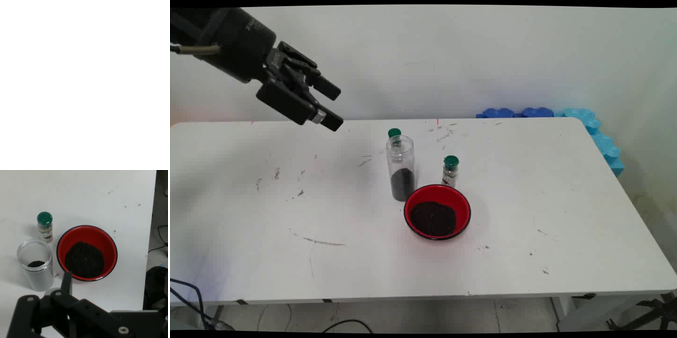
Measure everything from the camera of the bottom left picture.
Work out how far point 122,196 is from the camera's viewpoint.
0.690 m.
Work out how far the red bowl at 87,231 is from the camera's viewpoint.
0.570 m.
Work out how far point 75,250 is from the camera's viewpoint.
0.573 m.
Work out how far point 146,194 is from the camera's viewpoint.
0.703 m.
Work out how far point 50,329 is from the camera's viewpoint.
0.509 m.
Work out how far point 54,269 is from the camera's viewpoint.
0.568 m.
